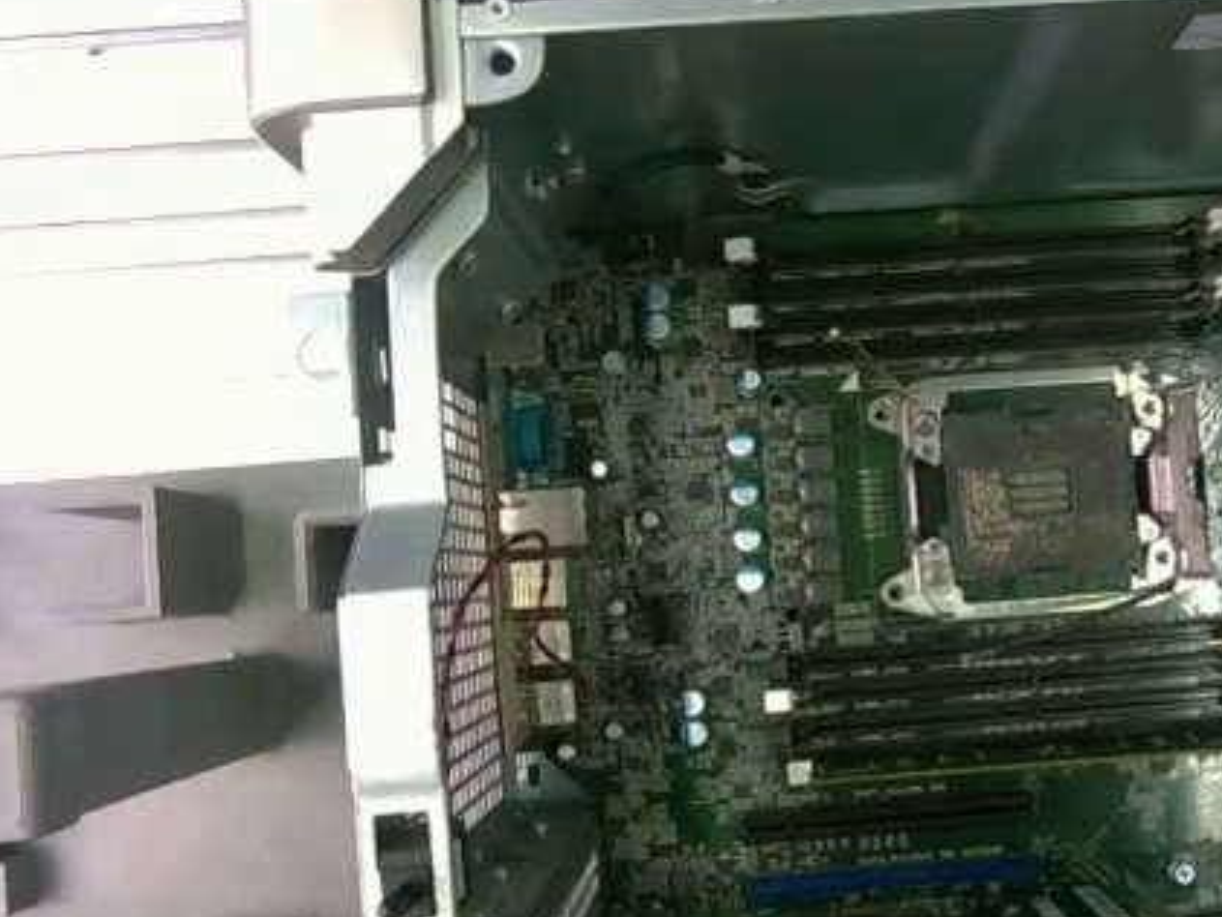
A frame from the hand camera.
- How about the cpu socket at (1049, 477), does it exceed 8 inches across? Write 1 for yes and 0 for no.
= 0
